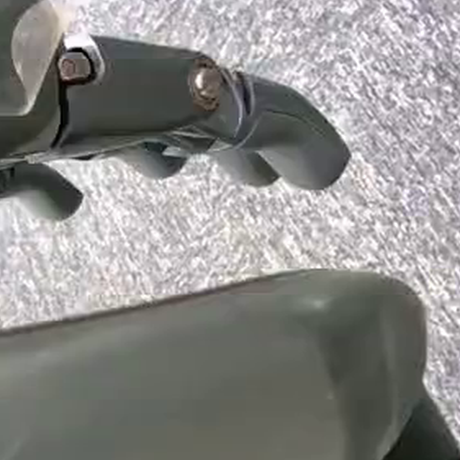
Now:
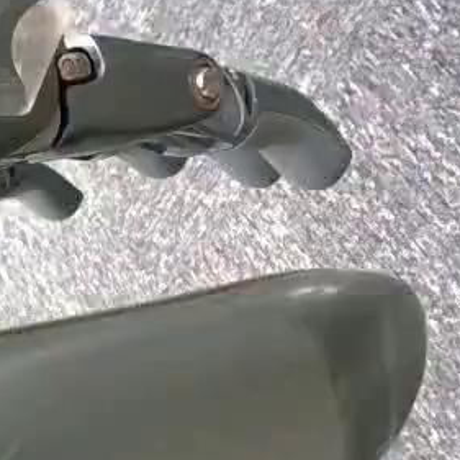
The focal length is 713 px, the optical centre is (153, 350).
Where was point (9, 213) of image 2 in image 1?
hidden
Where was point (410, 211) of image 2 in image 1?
out of view
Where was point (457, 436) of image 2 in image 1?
out of view
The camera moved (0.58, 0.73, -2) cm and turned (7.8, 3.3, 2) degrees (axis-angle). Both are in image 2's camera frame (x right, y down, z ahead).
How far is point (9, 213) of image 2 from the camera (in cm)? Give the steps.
Match in image 1: hidden, so can't triangulate
Estimated depth ≈ 106.6 cm
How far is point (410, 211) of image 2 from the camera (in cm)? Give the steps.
Match in image 1: out of view, so can't triangulate
Estimated depth ≈ 61.0 cm
